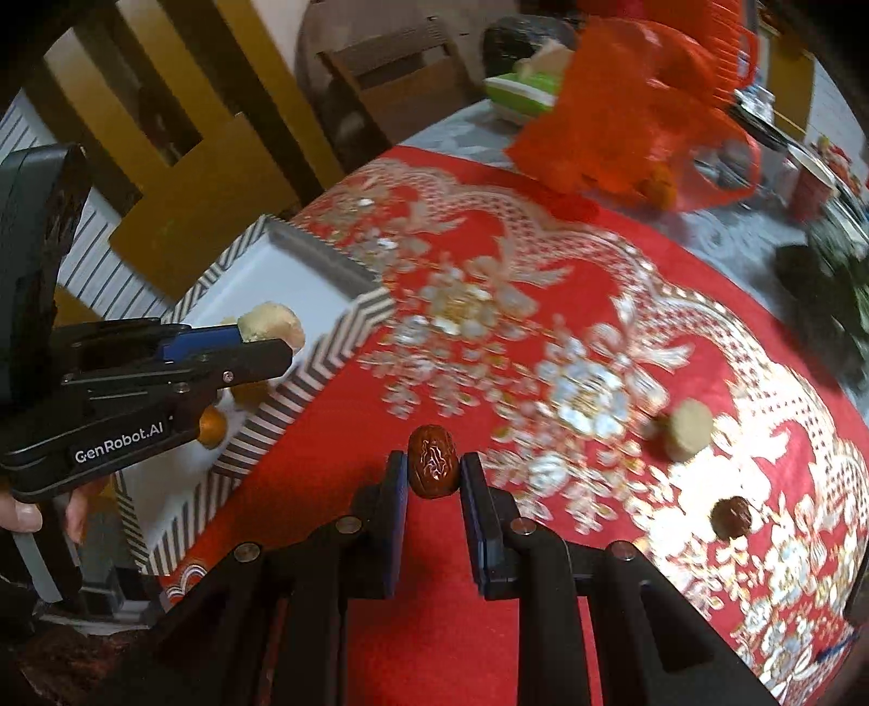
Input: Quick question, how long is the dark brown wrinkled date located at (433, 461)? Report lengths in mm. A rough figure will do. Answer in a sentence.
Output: That's around 26mm.
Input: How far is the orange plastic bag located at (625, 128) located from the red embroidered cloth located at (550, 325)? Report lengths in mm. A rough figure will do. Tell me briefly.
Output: Estimated: 154mm.
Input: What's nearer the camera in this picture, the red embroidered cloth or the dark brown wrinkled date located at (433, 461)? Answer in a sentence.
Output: The dark brown wrinkled date is in front.
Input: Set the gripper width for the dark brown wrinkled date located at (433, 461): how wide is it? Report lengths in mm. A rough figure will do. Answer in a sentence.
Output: I'd estimate 18mm.
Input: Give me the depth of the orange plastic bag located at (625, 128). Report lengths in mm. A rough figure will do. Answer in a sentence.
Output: The camera is 148mm from the orange plastic bag located at (625, 128).
